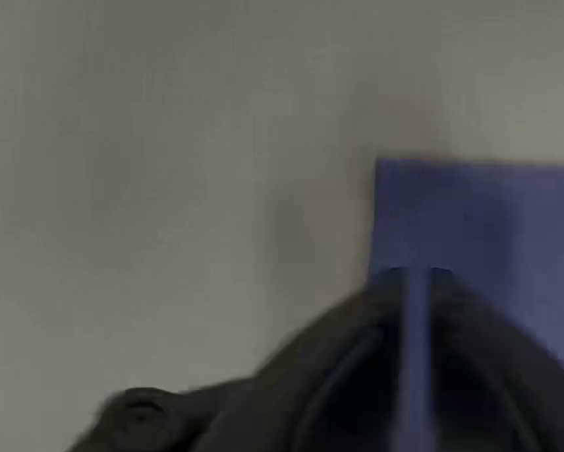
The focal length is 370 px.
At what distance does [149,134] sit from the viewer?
21.2 centimetres

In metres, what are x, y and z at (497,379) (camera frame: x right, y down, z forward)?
(0.038, 0.033, 0.063)

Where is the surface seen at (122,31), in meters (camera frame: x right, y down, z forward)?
(-0.132, -0.131, 0.251)

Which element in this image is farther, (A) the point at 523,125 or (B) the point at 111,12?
(B) the point at 111,12

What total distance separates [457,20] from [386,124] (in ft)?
0.279

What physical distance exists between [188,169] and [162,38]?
107mm

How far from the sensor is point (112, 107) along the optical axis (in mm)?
228

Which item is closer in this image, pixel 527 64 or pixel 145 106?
pixel 527 64

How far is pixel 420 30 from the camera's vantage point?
18.1 centimetres

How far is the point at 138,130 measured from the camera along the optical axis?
21.6 cm

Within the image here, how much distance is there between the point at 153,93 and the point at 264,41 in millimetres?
76

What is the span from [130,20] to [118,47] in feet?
0.089

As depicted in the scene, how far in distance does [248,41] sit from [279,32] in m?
0.020

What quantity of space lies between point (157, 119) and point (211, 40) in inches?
2.41

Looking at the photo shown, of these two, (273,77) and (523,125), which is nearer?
(523,125)

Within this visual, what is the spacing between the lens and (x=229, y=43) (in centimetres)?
21.6

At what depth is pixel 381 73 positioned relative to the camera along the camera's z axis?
18.0cm

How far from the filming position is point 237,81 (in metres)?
0.205

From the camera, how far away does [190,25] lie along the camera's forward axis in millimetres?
231

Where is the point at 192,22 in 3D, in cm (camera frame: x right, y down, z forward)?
(-7.0, -13.1, 23.2)

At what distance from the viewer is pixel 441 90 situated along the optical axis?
168mm
